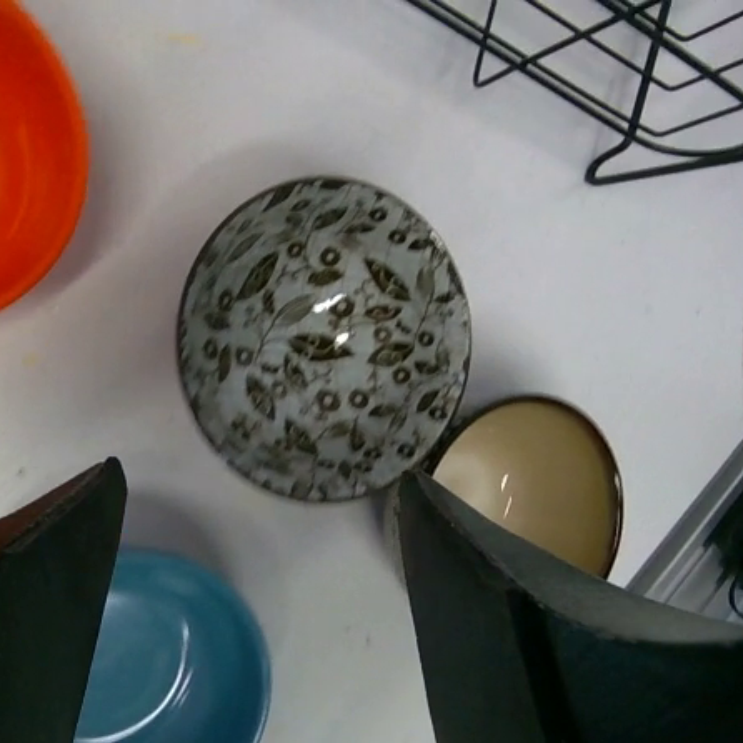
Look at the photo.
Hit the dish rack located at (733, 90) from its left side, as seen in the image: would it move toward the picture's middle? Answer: no
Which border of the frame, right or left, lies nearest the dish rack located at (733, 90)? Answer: right
